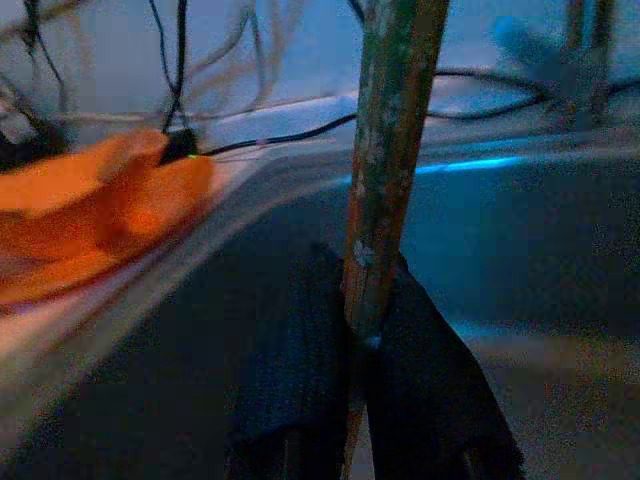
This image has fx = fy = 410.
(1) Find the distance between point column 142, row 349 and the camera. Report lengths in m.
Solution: 0.231 meters
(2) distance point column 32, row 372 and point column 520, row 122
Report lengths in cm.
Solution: 34.3 centimeters
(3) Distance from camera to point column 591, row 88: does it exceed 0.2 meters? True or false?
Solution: true
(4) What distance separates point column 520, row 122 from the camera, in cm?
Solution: 29.5 centimeters
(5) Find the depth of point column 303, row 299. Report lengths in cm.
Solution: 7.1 centimeters
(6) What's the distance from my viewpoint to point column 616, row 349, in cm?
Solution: 28.9 centimeters
